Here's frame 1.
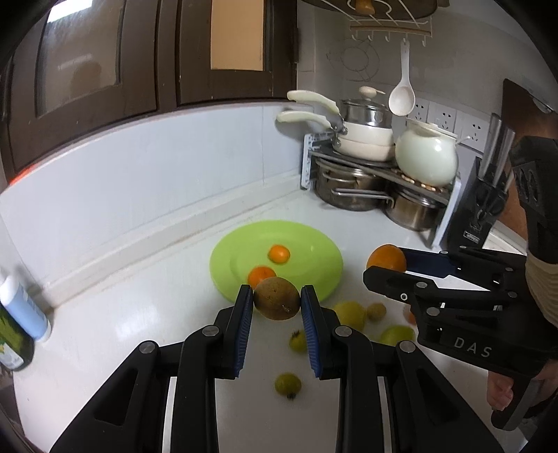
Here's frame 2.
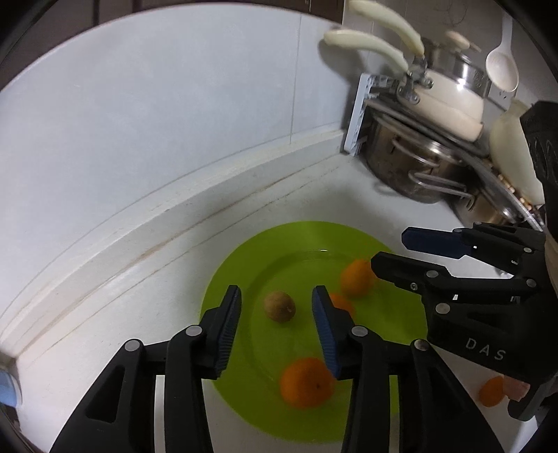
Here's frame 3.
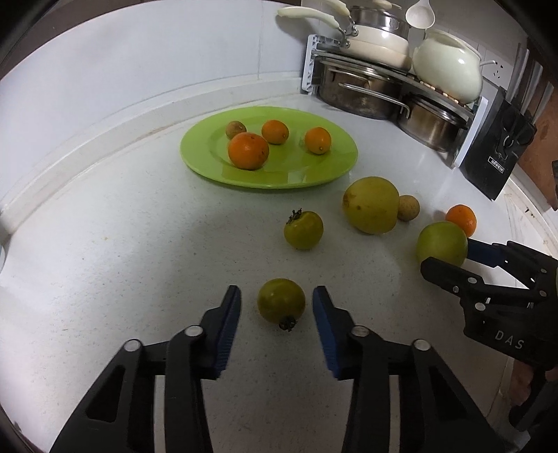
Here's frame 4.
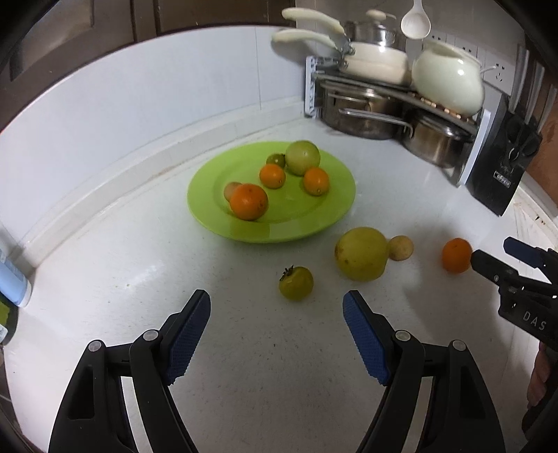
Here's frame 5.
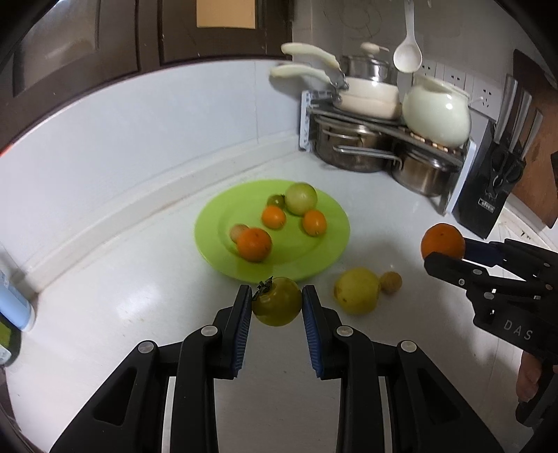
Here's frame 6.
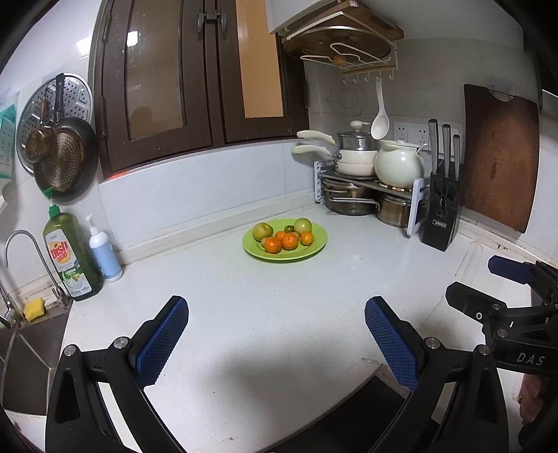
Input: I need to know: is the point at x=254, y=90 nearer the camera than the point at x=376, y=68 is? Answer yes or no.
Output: No
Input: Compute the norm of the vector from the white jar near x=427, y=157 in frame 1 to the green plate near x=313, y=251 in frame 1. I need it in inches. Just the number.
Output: 12
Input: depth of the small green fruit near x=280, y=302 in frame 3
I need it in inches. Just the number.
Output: 5
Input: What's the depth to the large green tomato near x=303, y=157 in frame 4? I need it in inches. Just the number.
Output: 11
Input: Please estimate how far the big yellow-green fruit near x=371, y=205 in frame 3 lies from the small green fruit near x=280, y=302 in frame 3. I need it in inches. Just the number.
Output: 4
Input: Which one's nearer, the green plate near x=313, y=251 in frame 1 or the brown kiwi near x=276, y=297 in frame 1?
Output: brown kiwi
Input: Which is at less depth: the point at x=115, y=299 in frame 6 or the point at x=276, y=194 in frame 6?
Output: point at x=115, y=299 in frame 6
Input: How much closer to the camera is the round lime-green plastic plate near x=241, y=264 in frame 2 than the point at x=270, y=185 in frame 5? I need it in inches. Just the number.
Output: 7
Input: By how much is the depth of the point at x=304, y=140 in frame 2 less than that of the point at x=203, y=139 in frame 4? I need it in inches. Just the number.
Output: 2
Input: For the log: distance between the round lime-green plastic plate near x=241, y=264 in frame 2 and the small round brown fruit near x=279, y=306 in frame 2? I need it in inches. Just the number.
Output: 2
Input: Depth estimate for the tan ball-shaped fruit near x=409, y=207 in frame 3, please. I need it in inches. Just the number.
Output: 7
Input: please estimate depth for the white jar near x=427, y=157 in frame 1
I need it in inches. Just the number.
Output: 13
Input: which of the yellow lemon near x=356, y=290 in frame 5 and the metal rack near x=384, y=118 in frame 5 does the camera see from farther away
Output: metal rack
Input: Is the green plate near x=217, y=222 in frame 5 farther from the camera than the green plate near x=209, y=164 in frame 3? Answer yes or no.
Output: Yes
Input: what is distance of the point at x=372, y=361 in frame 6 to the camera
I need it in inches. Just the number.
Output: 10
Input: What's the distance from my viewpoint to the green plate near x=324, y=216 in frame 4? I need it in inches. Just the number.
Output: 9
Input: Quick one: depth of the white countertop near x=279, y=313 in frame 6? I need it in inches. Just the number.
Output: 14
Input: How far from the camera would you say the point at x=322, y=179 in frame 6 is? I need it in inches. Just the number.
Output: 29
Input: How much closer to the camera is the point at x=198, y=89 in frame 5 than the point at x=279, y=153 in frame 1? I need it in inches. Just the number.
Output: 9
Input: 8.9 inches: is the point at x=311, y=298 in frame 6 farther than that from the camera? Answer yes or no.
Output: Yes
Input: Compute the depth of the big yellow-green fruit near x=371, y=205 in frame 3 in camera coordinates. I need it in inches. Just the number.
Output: 6
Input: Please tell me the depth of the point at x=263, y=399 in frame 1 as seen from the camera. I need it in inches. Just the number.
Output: 7
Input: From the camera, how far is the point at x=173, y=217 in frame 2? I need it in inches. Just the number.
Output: 9
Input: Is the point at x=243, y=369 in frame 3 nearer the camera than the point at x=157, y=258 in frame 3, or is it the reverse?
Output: point at x=243, y=369 in frame 3
